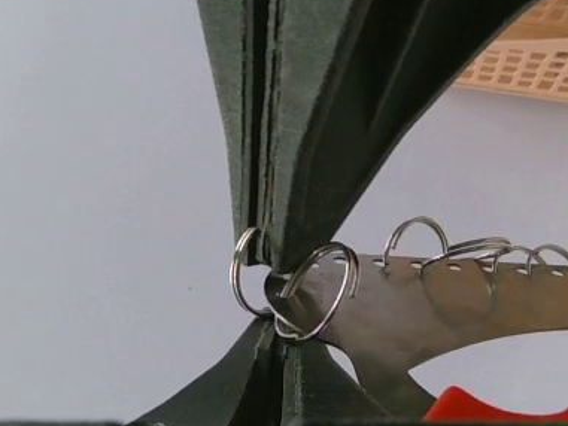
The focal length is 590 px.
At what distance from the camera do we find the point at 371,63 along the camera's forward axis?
122mm

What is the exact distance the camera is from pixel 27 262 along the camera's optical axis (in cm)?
70.4

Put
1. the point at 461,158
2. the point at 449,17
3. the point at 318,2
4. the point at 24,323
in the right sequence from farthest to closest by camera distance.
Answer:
1. the point at 24,323
2. the point at 461,158
3. the point at 449,17
4. the point at 318,2

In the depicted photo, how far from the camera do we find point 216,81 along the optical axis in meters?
0.126

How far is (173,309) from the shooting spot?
25.97 inches

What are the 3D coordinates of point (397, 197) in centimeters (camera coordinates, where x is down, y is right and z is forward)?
(-1.7, 12.6, 64.7)

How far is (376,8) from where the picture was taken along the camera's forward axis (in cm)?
11.8

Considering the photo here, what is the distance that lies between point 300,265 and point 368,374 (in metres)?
0.031

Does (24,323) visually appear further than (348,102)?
Yes

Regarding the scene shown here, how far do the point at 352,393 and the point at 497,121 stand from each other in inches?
24.01

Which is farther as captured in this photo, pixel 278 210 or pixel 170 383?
pixel 170 383

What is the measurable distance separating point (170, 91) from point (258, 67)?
61.5cm

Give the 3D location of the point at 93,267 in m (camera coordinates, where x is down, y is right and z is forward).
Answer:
(0.064, -0.221, 0.687)

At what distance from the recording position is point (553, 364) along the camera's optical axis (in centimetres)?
58.3

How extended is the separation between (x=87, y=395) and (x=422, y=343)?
607 mm

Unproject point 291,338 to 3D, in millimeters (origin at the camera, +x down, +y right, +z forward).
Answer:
(25, 2, 116)

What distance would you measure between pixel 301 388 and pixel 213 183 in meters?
0.597

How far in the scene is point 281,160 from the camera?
0.117m

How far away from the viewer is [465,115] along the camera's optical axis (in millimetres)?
647

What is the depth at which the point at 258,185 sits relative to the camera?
124mm

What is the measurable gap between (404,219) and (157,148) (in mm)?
299

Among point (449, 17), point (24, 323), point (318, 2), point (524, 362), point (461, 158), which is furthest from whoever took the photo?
point (24, 323)

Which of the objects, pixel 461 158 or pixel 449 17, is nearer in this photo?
pixel 449 17
